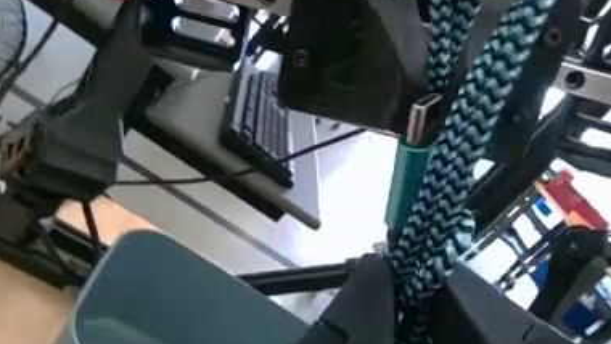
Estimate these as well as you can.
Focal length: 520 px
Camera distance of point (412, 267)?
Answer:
9.4 centimetres
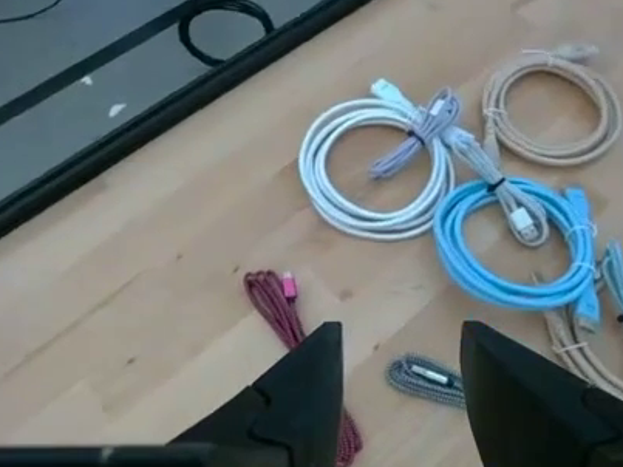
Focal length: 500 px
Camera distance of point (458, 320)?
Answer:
40.5 centimetres
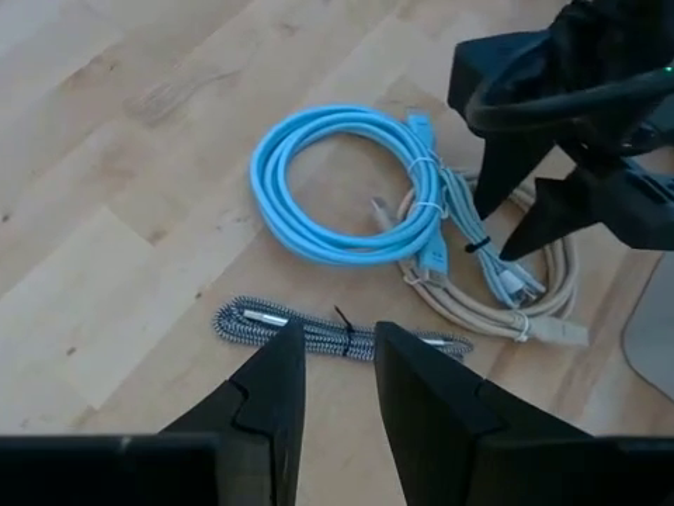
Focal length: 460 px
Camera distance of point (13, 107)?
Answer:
30.5 centimetres
